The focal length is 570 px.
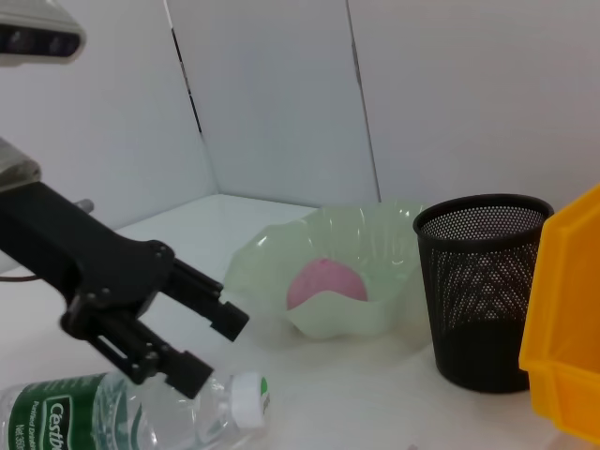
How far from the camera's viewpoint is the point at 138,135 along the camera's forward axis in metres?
0.92

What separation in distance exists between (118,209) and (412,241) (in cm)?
55.2

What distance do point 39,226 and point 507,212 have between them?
0.934 feet

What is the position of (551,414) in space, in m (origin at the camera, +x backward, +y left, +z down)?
(-0.279, -0.119, 0.092)

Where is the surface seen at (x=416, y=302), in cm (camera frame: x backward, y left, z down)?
(-45.3, -8.8, 6.1)

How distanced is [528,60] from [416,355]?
28.9cm

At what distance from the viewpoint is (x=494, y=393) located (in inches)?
13.98

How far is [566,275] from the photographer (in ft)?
0.92

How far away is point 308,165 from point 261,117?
0.11 m

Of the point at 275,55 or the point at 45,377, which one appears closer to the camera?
the point at 45,377

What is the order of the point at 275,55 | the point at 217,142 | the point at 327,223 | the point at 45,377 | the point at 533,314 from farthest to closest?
the point at 217,142 > the point at 275,55 > the point at 327,223 > the point at 45,377 > the point at 533,314

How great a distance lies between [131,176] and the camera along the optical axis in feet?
3.02

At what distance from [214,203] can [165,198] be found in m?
0.09

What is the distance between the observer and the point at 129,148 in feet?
2.99

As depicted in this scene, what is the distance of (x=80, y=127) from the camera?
858 millimetres

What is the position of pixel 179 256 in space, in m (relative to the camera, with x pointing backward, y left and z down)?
(-0.727, 0.162, 0.039)

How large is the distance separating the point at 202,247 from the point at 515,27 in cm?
44.3

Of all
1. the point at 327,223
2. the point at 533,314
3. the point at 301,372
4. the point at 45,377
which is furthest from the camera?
the point at 327,223

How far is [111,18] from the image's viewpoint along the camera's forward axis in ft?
2.82

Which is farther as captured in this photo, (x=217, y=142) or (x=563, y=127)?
(x=217, y=142)

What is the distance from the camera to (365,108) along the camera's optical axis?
68.2 centimetres

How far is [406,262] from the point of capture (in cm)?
54.0

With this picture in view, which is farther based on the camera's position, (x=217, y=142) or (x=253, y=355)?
(x=217, y=142)
